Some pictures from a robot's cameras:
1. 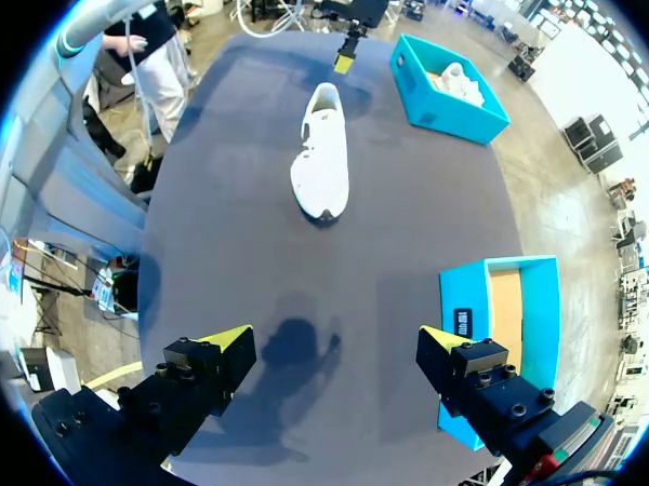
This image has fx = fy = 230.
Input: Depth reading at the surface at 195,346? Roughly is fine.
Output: 75 mm from the camera.
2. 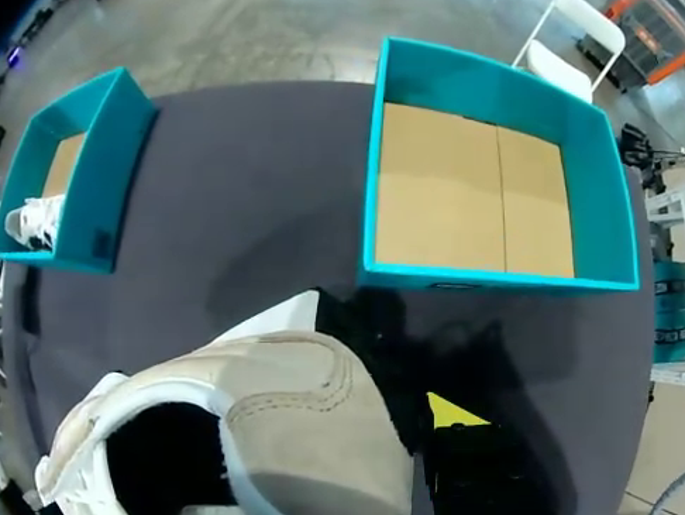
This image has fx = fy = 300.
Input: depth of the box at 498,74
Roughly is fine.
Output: The depth is 315 mm.
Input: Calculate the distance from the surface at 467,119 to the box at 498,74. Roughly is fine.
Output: Best guess: 117 mm.
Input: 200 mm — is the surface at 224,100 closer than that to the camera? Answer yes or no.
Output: No.
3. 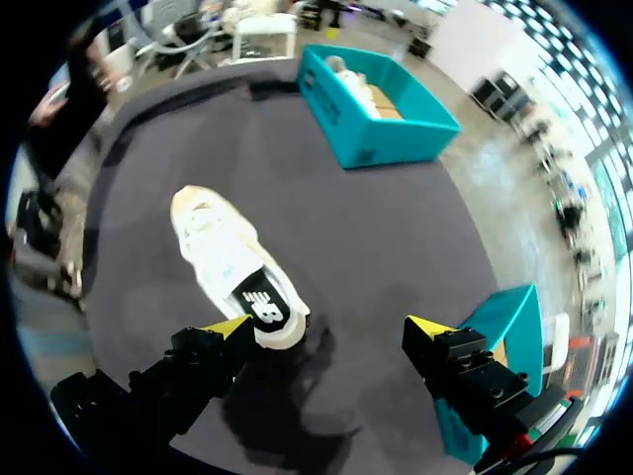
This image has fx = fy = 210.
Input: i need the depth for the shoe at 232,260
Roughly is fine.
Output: It's 207 mm away.
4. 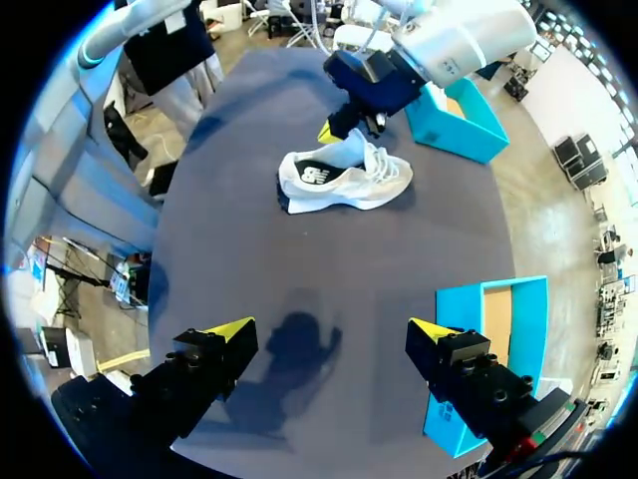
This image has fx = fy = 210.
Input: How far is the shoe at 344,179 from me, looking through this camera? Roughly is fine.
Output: Looks like 340 mm.
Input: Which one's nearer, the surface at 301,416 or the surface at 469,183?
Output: That would be the surface at 301,416.
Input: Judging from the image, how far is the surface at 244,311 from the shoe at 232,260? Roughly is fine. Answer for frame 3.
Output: Roughly 56 mm.
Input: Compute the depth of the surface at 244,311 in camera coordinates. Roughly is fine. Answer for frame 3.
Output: I'd say 205 mm.
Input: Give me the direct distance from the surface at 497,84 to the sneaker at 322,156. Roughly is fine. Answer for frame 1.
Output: 4068 mm or so.
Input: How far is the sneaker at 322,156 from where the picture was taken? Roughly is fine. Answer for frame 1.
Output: Depth: 380 mm.
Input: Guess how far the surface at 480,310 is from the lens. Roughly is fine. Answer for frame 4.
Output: It's 270 mm away.
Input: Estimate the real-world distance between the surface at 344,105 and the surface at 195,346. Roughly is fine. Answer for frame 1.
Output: ~621 mm
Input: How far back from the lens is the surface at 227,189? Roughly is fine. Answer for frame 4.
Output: Somewhere near 413 mm.
